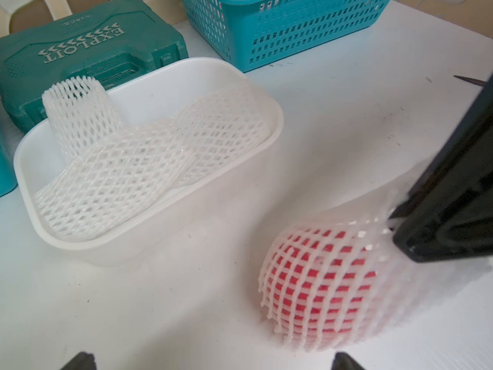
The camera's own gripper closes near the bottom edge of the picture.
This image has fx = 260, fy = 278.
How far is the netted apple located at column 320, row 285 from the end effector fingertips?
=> 8.8 centimeters
